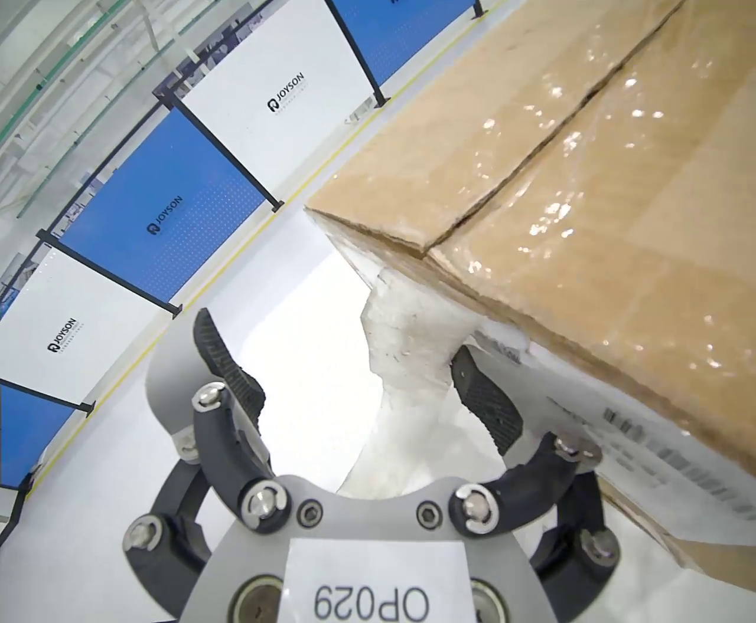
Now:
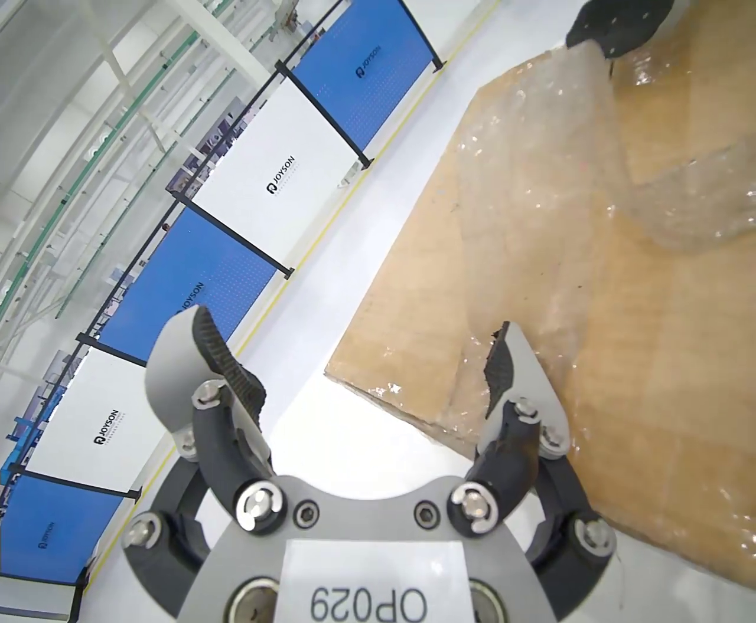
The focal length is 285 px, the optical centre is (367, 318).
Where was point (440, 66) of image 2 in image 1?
[481, 14]
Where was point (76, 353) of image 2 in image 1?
[32, 255]
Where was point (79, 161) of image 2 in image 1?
[61, 44]
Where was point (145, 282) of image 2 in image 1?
[115, 189]
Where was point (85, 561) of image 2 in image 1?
[30, 468]
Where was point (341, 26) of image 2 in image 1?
out of view
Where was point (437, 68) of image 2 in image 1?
[476, 15]
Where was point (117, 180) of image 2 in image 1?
[100, 73]
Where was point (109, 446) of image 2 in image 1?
[63, 355]
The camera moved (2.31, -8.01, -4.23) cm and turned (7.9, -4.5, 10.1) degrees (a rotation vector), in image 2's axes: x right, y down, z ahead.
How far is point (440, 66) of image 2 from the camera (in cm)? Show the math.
In image 1: (481, 14)
Lens distortion: too large to triangulate
Estimated depth ≈ 297.0 cm
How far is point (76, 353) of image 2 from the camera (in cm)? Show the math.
In image 1: (32, 255)
Lens distortion: too large to triangulate
Estimated depth ≈ 228.9 cm
